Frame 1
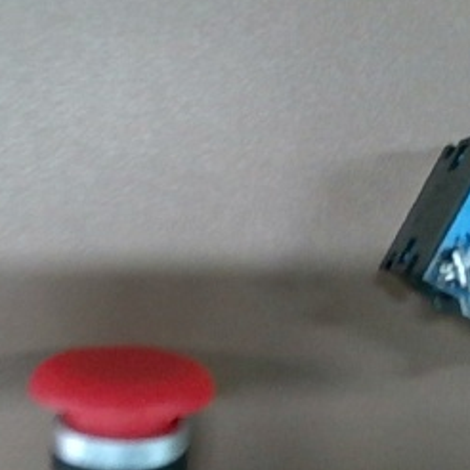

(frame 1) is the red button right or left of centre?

Left.

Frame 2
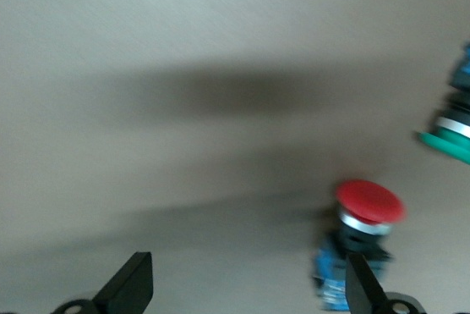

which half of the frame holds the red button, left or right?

Right.

